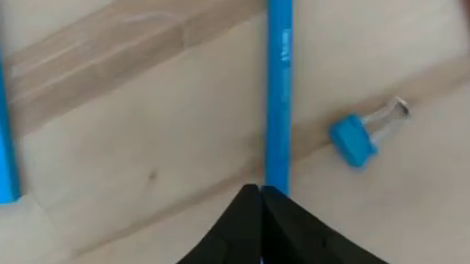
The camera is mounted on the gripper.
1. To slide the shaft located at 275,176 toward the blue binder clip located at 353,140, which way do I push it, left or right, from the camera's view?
Right.
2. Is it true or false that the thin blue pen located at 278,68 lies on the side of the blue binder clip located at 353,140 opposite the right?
True.
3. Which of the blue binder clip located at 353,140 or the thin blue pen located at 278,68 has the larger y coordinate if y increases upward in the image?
The thin blue pen.
